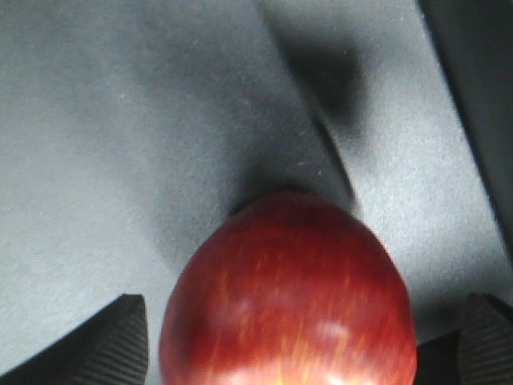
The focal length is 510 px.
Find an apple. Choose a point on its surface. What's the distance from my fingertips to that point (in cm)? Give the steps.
Where the fingertips would meet: pixel (303, 334), depth ≈ 12.0 cm
Apple: pixel (287, 348), depth ≈ 11.6 cm
Forward = object depth − fingertip depth = 11.6 − 12.0 = -0.4 cm
Right of the fingertips ≈ -0.4 cm
Down from the fingertips ≈ 0.2 cm
Straight-line distance = √(forward² + right² + down²) = √((-0.4)² + (-0.4)² + 0.2²) = 0.6 cm
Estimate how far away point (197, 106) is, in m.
0.172
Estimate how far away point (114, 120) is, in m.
0.174
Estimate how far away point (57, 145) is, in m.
0.178
